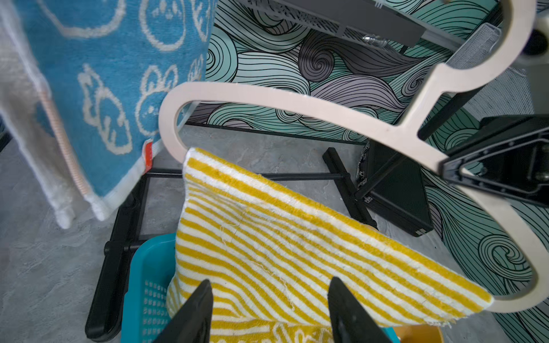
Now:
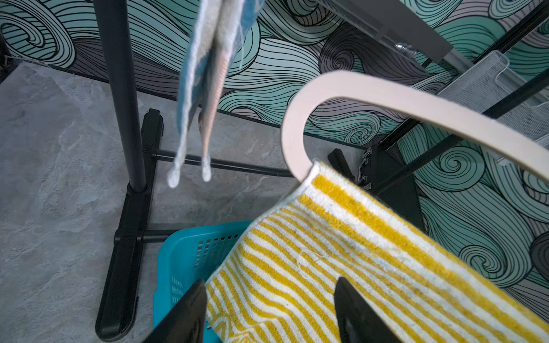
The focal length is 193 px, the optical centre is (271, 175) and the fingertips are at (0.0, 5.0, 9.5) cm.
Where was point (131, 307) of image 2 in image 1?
[117, 311]
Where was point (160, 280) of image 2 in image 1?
[132, 282]
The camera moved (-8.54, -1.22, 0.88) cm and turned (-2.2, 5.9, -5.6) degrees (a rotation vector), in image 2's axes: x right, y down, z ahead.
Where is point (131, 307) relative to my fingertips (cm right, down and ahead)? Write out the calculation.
In image 1: (117, 311)
Lens distortion: small
Corrected for the turn = (117, 311) rotated by (2.2, -5.9, 5.6) degrees = (72, 295)
Parallax in x = 72 - 131 = -59 px
Pixels from centre = 72 - 271 = -199 px
Depth = (focal length * move right - pixels from centre * move ahead) / parallax = (193 * (-8.54) - (-199) * 0.88) / (-59) = (-1648.22 - (-175.12)) / (-59) = -1473.1 / (-59) = 25.0 cm
Right of the camera: about -18.1 cm
Down from the camera: about 16.1 cm
Offset = (right, down, depth) - fingertips = (-18.1, 16.1, 25.0) - (0.0, 5.0, 9.5) = (-18.1, 11.1, 15.5) cm
Would the fingertips close on that exact spot? no
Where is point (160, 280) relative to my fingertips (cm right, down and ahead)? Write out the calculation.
In image 1: (132, 282)
Lens distortion: small
Corrected for the turn = (132, 282) rotated by (2.2, -5.9, 5.6) degrees = (92, 265)
Parallax in x = 92 - 160 = -68 px
Pixels from centre = 92 - 271 = -179 px
Depth = (focal length * move right - pixels from centre * move ahead) / parallax = (193 * (-8.54) - (-179) * 0.88) / (-68) = (-1648.22 - (-157.52)) / (-68) = -1490.7 / (-68) = 21.9 cm
Right of the camera: about -12.6 cm
Down from the camera: about 11.2 cm
Offset = (right, down, depth) - fingertips = (-12.6, 11.2, 21.9) - (0.0, 5.0, 9.5) = (-12.6, 6.2, 12.4) cm
Would the fingertips close on that exact spot? no
